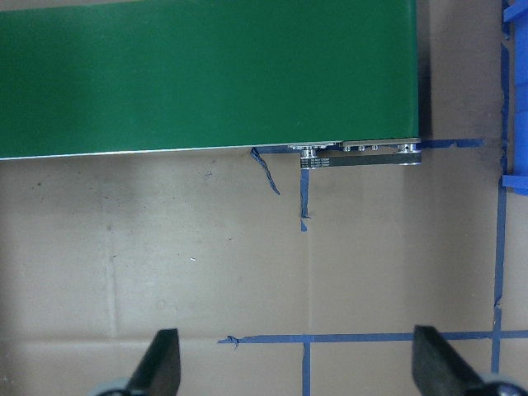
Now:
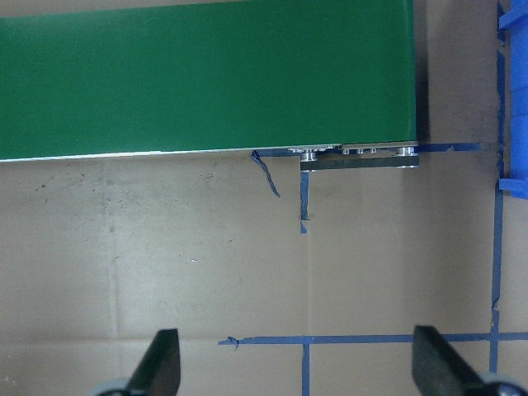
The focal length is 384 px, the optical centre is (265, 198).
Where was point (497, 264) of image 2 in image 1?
[499, 262]
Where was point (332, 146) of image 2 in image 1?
[333, 143]
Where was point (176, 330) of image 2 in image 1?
[175, 329]
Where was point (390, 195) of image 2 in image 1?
[392, 193]
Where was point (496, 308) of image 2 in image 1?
[498, 306]
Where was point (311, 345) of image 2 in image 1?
[312, 344]
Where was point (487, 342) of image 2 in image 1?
[490, 340]
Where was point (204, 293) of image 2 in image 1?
[203, 292]
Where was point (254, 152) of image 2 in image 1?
[253, 149]
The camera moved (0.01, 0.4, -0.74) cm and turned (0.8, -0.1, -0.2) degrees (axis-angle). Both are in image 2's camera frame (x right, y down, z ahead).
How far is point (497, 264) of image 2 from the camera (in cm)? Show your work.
Same point in image 1: (499, 262)
Lens distortion: small
Without the rotation = (499, 262) rotated by (-0.8, 0.1, 0.2) degrees = (500, 268)
Shift in y = 268 - 264 = 4 px, too small to triangulate
Estimated depth ~ 47.7 cm
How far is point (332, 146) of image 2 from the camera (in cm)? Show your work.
Same point in image 1: (333, 143)
Lens distortion: small
Without the rotation = (333, 143) rotated by (-0.8, 0.1, 0.2) degrees = (334, 149)
Shift in y = 149 - 146 = 3 px, too small to triangulate
Estimated depth ~ 40.0 cm
